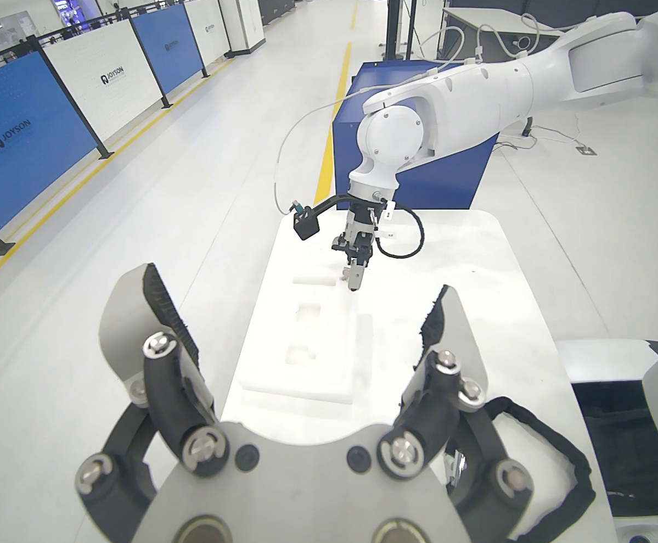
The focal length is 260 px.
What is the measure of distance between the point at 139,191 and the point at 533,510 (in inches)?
109.84

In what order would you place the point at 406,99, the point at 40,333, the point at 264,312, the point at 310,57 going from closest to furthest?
the point at 406,99
the point at 264,312
the point at 40,333
the point at 310,57

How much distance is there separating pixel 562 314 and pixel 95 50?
451.2 centimetres

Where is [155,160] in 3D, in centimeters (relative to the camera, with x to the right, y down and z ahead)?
(-172.5, -111.6, 243.3)

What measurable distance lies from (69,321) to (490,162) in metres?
2.953

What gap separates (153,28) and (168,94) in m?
0.853

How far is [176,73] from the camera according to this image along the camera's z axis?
3.606m

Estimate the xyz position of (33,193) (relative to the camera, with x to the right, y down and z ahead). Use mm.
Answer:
(-2665, -713, 1993)

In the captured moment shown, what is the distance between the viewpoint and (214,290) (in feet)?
4.532

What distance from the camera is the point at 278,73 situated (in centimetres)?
383.9

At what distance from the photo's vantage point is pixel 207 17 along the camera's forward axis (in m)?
4.098

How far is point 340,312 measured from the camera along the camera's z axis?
1.753ft

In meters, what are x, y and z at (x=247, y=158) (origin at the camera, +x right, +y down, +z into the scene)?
(-0.725, -1.007, 2.274)

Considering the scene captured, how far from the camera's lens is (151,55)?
10.259 ft

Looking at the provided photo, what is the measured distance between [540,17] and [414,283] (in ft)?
13.620

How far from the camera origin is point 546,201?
1.692 meters

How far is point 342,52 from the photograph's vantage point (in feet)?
13.679

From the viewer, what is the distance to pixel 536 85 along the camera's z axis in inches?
13.19

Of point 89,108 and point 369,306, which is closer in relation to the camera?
point 369,306

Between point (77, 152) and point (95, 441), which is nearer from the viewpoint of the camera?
point (95, 441)

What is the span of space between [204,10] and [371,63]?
5.153m

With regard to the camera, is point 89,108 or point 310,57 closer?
point 89,108

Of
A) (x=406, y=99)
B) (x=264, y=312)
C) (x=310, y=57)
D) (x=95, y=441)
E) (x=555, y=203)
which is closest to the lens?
(x=406, y=99)
